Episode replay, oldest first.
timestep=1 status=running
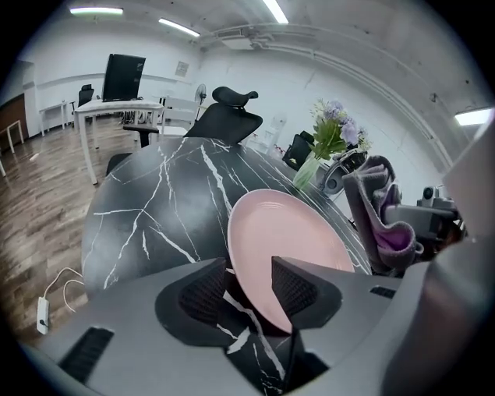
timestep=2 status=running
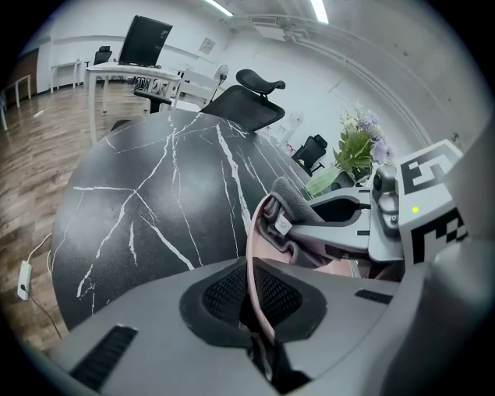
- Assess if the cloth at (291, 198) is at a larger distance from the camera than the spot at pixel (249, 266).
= Yes
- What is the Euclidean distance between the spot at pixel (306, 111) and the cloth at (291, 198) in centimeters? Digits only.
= 310.7
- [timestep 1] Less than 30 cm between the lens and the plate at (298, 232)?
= Yes
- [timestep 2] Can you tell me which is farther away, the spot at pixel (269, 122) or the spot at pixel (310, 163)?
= spot at pixel (310, 163)
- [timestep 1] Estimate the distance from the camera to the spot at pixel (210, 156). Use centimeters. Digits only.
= 34.0
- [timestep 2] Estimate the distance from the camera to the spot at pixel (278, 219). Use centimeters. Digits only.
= 13.8
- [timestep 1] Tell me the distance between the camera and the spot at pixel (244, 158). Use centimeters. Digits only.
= 44.6
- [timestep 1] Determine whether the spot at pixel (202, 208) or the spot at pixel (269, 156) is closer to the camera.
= spot at pixel (202, 208)
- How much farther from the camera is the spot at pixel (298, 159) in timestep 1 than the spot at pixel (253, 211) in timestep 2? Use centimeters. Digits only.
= 215.7
